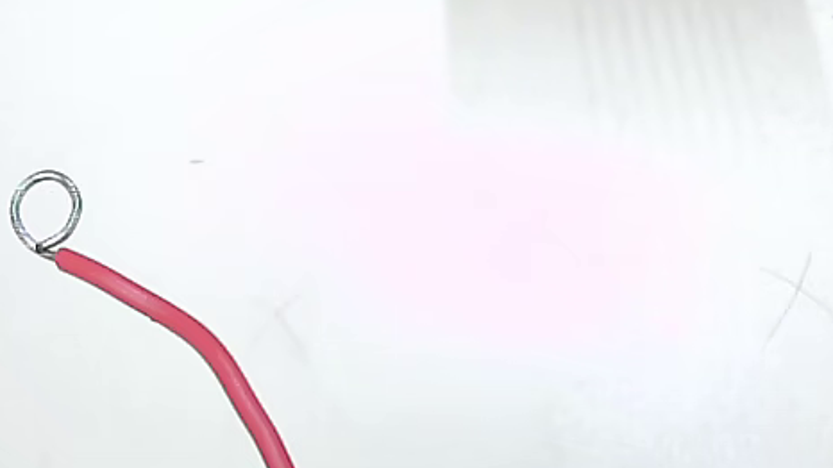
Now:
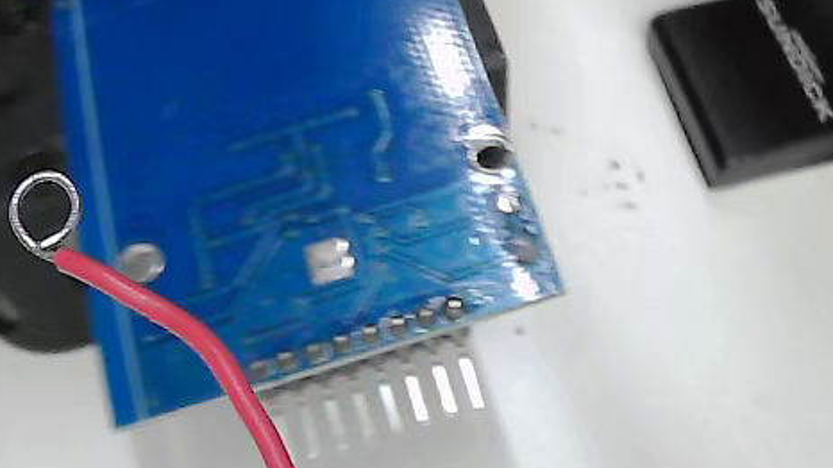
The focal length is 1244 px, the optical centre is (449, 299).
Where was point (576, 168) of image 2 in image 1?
out of view
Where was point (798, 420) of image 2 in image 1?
out of view
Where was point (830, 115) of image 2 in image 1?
out of view
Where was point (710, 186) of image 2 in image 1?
out of view
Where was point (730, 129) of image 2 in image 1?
out of view
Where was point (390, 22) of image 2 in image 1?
out of view
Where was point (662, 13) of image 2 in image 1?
out of view
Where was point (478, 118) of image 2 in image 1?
out of view
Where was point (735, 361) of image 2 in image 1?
out of view
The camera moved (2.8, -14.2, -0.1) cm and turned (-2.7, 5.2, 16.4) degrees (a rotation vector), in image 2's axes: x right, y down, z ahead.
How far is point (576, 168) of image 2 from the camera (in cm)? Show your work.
Same point in image 1: out of view, so can't triangulate
Depth by eye ≈ 32.3 cm
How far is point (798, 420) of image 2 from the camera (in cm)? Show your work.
Same point in image 1: out of view, so can't triangulate
Depth by eye ≈ 29.5 cm
